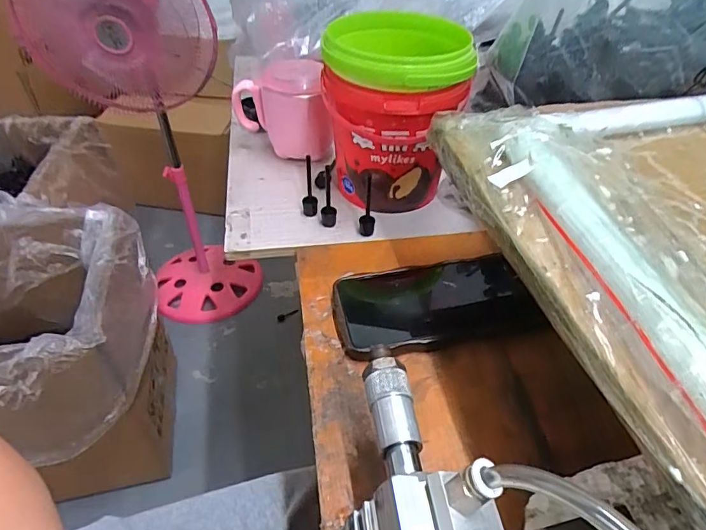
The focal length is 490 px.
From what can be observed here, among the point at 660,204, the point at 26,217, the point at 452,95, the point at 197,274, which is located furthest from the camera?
the point at 197,274

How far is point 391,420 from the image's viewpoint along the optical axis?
9.33 inches

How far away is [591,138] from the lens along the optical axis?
302mm

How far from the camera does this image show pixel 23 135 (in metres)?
1.228

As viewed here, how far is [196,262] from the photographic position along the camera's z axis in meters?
1.423

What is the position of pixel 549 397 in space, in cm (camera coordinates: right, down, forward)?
(13.5, 9.1, 32.9)

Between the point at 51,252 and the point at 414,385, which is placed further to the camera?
the point at 51,252

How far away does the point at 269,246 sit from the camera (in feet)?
1.476

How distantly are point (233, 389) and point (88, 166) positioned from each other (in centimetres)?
62.9

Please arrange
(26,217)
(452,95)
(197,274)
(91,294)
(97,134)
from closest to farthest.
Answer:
1. (452,95)
2. (91,294)
3. (26,217)
4. (97,134)
5. (197,274)

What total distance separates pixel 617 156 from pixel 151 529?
0.450 m

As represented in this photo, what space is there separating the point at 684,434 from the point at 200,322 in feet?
4.286

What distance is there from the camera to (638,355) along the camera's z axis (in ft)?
0.595

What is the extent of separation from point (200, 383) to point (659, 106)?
1.113 metres

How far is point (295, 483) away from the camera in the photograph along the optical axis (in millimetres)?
460

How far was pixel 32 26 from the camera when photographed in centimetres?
93.1

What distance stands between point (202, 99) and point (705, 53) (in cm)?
149.6

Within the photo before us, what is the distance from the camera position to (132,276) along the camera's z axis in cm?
84.1

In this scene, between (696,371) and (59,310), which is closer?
(696,371)

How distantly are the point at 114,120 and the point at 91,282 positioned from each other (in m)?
0.863

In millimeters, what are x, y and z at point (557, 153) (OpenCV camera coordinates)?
(119, -65, 280)

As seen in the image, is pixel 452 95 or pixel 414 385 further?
pixel 452 95

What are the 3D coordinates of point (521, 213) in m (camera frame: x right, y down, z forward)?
(0.091, -0.028, 0.260)
